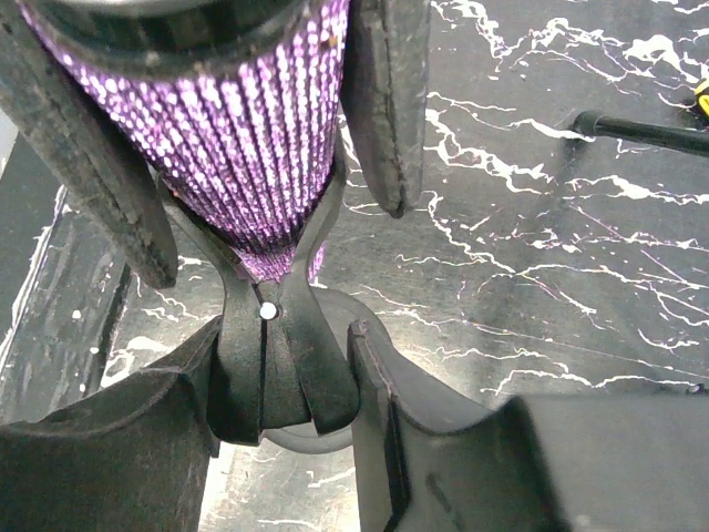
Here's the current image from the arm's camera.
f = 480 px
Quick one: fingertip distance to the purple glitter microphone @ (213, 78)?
The fingertips are 0.098 m from the purple glitter microphone @ (213, 78).

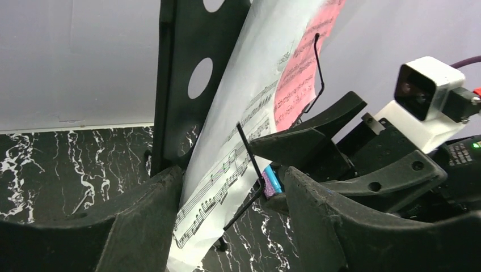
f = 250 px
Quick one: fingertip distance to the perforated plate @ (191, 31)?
The fingertips are 0.079 m from the perforated plate.

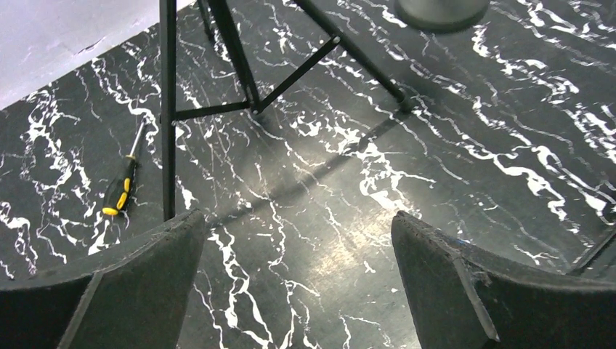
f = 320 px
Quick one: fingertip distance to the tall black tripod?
The fingertips are 0.208 m from the tall black tripod.

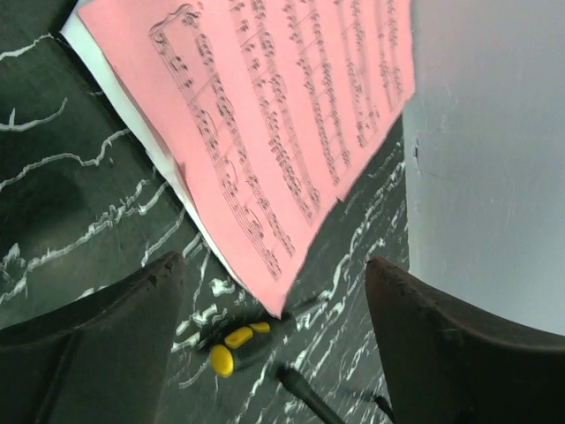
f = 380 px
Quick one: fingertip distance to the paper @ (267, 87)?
The fingertips are 0.123 m from the paper @ (267, 87).

